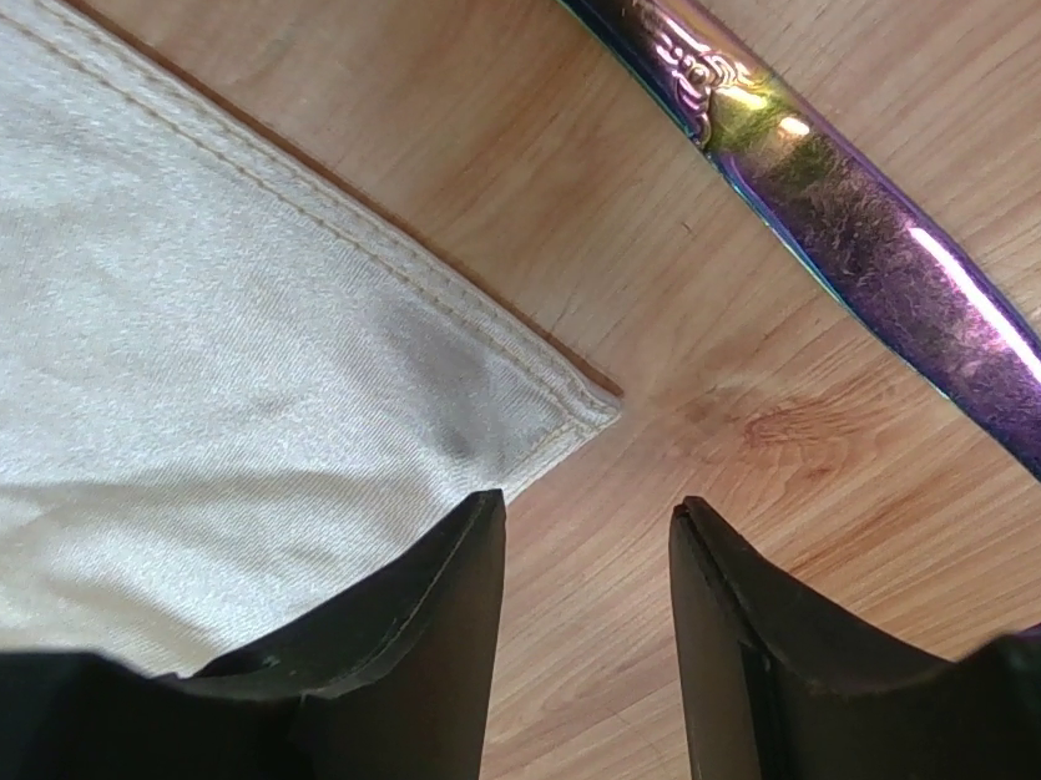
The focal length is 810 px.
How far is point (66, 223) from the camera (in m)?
0.118
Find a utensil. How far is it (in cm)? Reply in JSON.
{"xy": [869, 254], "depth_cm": 13.0}
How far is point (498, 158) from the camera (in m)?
0.117
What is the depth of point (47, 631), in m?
0.183
